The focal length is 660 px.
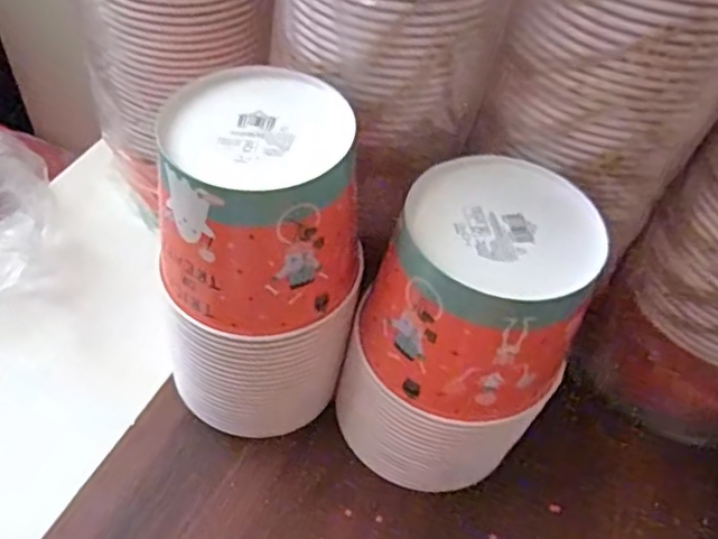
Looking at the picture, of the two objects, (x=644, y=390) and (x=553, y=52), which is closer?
(x=553, y=52)

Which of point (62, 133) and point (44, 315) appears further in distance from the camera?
point (62, 133)

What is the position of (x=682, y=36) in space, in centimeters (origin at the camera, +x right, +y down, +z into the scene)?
(18.1, -13.3, 41.0)

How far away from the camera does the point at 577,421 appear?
61.9 cm

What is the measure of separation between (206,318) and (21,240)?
0.247 m

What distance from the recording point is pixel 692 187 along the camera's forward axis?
20.31 inches

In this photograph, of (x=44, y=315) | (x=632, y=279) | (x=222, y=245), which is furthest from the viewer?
(x=44, y=315)

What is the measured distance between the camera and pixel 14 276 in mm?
560

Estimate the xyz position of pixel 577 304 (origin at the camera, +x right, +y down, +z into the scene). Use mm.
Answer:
(135, 23, 441)

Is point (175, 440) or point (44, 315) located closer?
point (175, 440)

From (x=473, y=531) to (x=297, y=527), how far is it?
152 mm

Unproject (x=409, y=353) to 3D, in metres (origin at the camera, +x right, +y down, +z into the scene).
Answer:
(0.032, 0.060, 0.473)

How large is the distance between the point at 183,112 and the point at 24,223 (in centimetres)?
27.7

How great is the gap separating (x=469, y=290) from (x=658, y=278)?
219 mm

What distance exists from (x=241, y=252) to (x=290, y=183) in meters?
0.058

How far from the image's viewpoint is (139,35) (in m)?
0.541

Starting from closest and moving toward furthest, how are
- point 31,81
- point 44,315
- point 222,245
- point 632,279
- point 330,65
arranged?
point 222,245, point 330,65, point 632,279, point 44,315, point 31,81

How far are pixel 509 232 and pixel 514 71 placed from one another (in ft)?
0.366

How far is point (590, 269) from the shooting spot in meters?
0.433

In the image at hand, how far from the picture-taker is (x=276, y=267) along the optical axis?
436mm

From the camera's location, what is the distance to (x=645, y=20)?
16.09 inches

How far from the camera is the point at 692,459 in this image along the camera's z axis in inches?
24.58

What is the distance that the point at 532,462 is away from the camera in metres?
0.611
